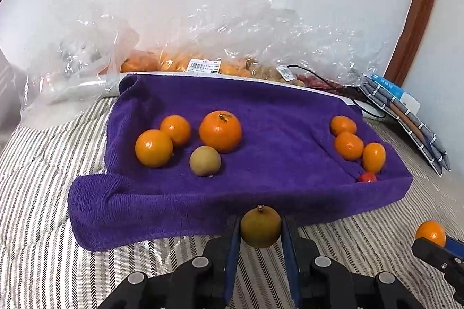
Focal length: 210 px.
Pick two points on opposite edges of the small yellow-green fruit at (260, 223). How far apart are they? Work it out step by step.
True span ~ 2.5 cm
Opposite edges: (260, 204), (260, 248)
Span in the image = 248 - 204 = 44 px
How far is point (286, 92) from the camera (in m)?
0.320
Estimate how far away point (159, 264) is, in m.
0.123
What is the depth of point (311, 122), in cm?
31.0
